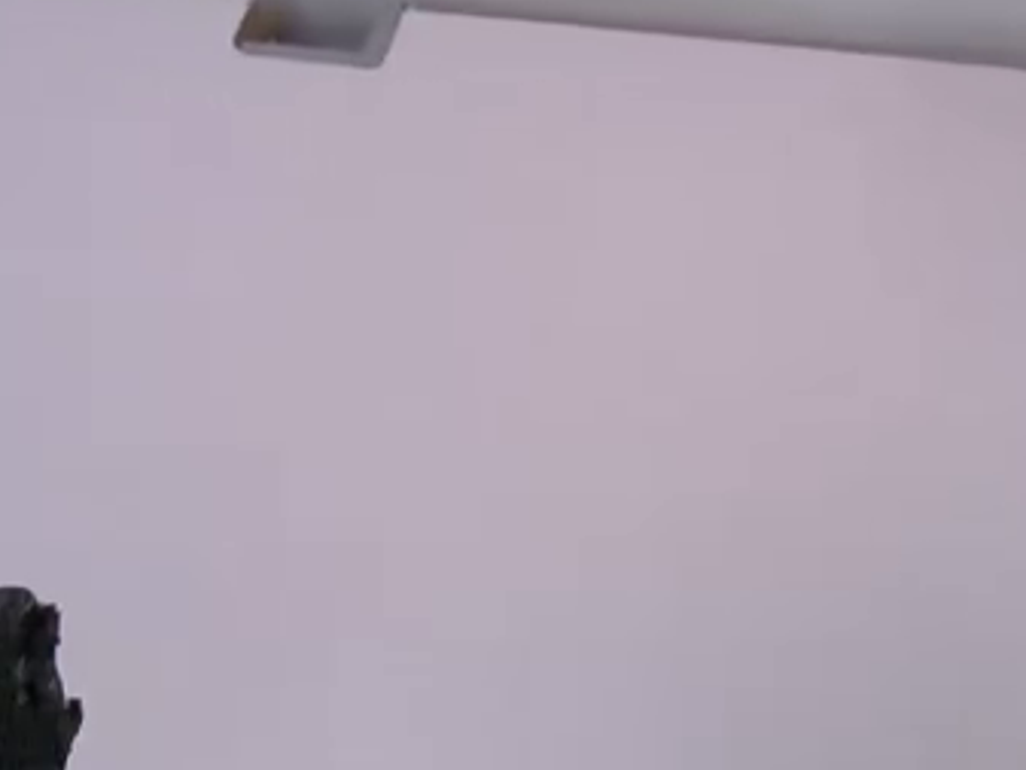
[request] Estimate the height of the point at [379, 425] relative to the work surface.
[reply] 0.0 cm
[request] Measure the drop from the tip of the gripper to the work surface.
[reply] 25.2 cm
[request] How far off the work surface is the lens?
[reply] 35.0 cm
